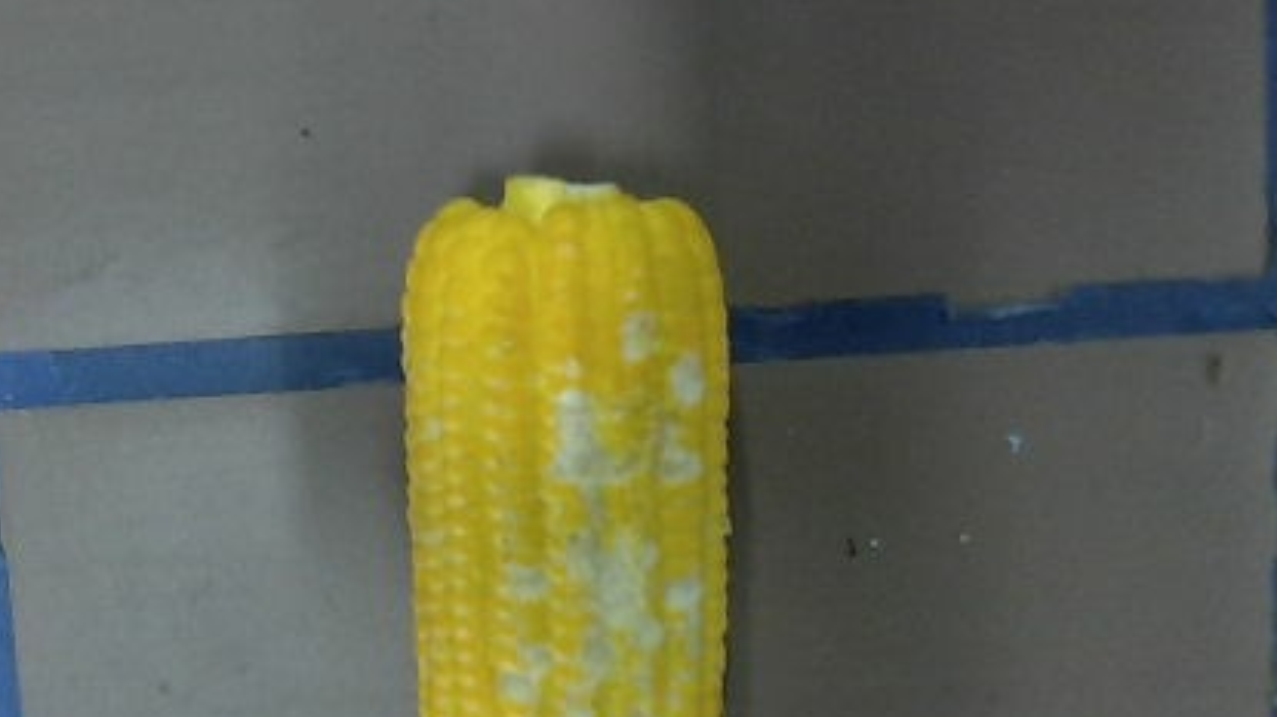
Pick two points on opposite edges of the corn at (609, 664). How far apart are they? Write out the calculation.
Real span ≈ 4.7 cm
Opposite edges: (420, 664), (721, 664)
Span in the image = 721 - 420 = 301 px
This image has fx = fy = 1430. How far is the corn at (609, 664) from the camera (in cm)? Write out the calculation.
Depth = focal length · real span / span in the image = 1430 · 4.7 / 301 = 22.3 cm
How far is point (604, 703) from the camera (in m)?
0.21
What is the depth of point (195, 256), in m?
0.25
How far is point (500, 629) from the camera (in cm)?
21.2
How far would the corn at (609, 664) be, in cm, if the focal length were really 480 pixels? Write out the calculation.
Depth = focal length · real span / span in the image = 480 · 4.7 / 301 = 7.5 cm
